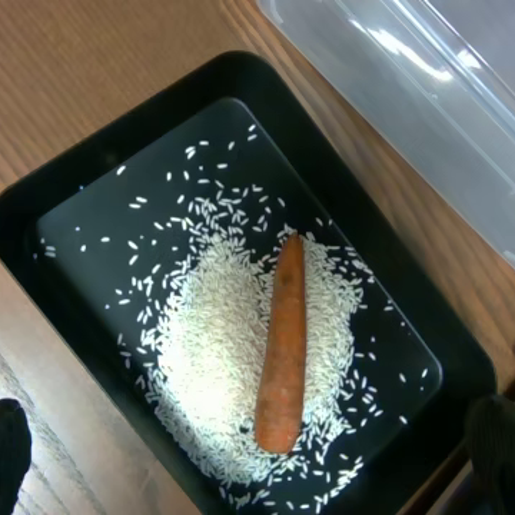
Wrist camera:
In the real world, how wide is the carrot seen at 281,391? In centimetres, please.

roughly 2.2 centimetres

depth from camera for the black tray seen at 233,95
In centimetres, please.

The black tray seen at 233,95 sits about 30.4 centimetres away.

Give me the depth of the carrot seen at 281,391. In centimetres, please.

I'd say 26.4 centimetres.

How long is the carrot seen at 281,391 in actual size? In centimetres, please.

Roughly 13.1 centimetres at its longest.

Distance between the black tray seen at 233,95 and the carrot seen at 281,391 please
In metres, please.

Approximately 0.188 metres.

